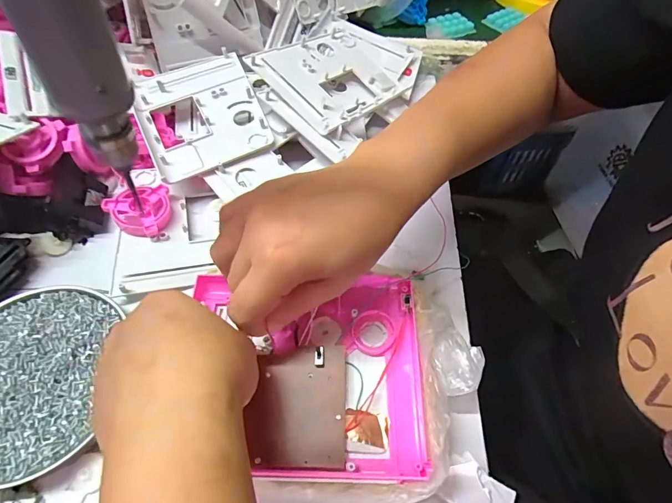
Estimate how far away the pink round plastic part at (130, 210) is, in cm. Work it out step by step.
Edges: (101, 207), (171, 207)
Physical size: about 6.4 cm
Size in pixels = 171 - 101 = 70 px
Focal length: about 400 px
Depth = focal length * physical size / size in pixels = 400 * 6.4 / 70 = 36.6 cm
